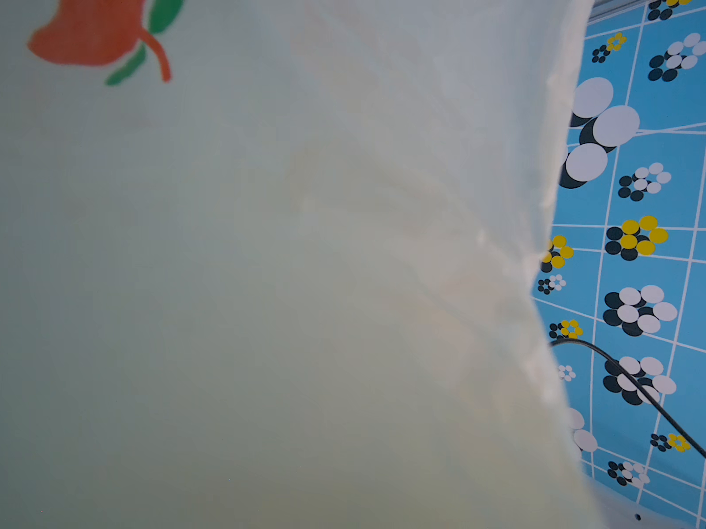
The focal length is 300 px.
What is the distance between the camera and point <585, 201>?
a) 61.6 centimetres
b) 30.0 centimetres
a
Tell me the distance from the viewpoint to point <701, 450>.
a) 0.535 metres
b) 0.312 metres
a
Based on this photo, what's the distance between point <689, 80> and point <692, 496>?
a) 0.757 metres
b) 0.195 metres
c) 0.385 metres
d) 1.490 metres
a
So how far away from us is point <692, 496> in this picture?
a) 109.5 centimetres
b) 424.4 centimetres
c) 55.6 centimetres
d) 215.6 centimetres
c
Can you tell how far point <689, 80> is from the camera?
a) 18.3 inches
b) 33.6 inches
a
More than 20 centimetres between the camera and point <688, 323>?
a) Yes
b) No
a
